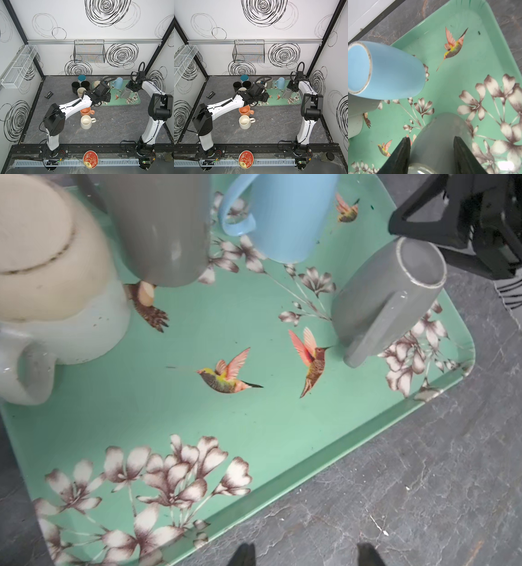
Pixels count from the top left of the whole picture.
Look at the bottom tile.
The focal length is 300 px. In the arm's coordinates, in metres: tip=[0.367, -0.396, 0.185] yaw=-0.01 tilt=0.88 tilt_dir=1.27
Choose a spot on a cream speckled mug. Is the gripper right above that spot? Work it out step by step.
Cream speckled mug: at (15, 261)
Spot straight below the gripper: (236, 528)
Offset right in the image ≈ -0.137 m
Offset up in the image ≈ 0.132 m
Image right, in the arm's axes = (cos(yaw), sin(yaw)) = (cos(-0.01), sin(-0.01)) = (1.000, -0.010)
Image up, in the arm's axes = (-sin(yaw), cos(yaw)) = (0.010, 1.000)
Move = offset right · image right + offset up · image up = -0.137 · (1.000, -0.010) + 0.132 · (0.010, 1.000) = (-0.136, 0.133) m
Target = tip + move = (0.367, -0.396) + (-0.136, 0.133) = (0.231, -0.263) m
Length of the move = √((-0.136)² + 0.133²) = 0.190 m
Lined up (within 0.02 m)? 0.190 ≥ 0.02, so no
